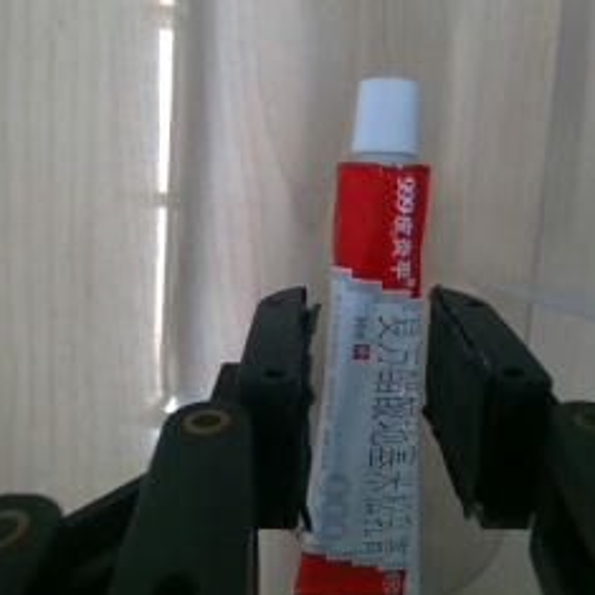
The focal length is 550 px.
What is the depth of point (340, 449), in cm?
9.6
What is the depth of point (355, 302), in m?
0.10
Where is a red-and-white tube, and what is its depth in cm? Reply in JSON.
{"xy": [360, 543], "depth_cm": 9.5}
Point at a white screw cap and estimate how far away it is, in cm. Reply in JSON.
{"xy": [388, 102], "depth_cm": 9.2}
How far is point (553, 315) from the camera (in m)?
0.15
